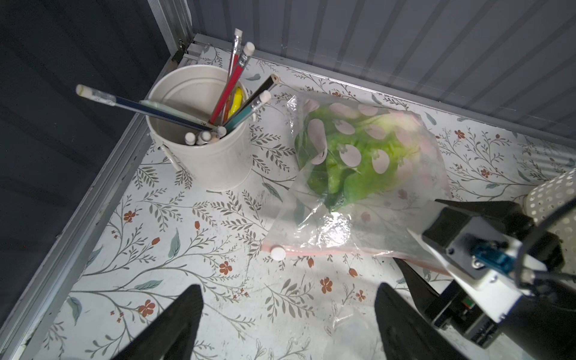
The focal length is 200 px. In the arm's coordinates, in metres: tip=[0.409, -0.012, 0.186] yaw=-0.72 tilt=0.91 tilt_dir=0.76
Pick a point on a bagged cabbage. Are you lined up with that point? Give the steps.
Bagged cabbage: pixel (358, 156)
Spot straight below the gripper: (272, 285)
Offset right in the image ≈ 0.085 m
Offset up in the image ≈ 0.118 m
Image right, in the arm's axes = (cos(yaw), sin(yaw)) = (cos(-0.72), sin(-0.72)) = (0.752, -0.659)
Image up, in the arm's axes = (-sin(yaw), cos(yaw)) = (0.659, 0.752)
Move = offset right × image right + offset up × image up = 0.085 × (0.752, -0.659) + 0.118 × (0.659, 0.752) = (0.142, 0.033) m
Target = tip + move = (0.409, -0.012) + (0.142, 0.033) = (0.551, 0.021) m
Length of the move = √(0.142² + 0.033²) = 0.146 m
Lined up (within 0.02 m)? 0.146 ≥ 0.02, so no
